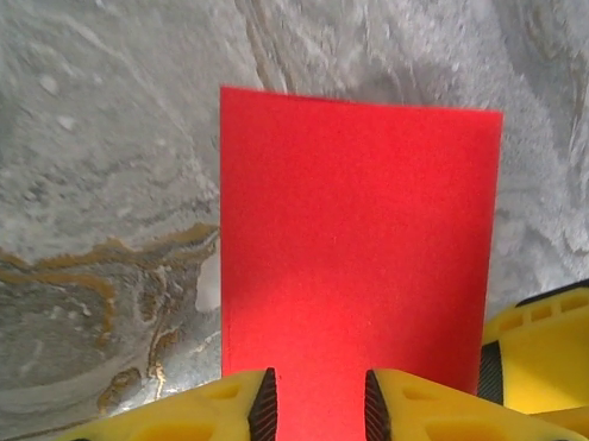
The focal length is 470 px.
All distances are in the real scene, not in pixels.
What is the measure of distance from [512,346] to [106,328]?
0.140 meters

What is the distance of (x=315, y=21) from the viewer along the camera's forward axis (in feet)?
0.378

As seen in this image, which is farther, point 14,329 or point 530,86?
point 530,86

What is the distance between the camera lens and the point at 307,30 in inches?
4.49

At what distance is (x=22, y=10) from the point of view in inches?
3.06

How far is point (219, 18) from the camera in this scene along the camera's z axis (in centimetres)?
9.9

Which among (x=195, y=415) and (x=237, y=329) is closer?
(x=195, y=415)

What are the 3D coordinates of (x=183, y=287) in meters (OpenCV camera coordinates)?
(-0.024, 0.014, 0.102)

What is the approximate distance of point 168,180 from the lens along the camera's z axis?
97 mm

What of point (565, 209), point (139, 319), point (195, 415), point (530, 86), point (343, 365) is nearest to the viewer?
point (195, 415)

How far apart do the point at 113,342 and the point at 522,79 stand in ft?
0.575

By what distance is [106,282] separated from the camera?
0.092 m

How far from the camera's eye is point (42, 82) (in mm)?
81

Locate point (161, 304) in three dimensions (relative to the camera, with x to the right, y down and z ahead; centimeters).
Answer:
(-2.8, 1.8, 10.0)

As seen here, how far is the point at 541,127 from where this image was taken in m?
0.198

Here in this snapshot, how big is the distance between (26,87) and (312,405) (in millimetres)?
101

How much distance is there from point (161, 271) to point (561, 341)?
0.138 meters

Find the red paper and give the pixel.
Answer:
[356,243]
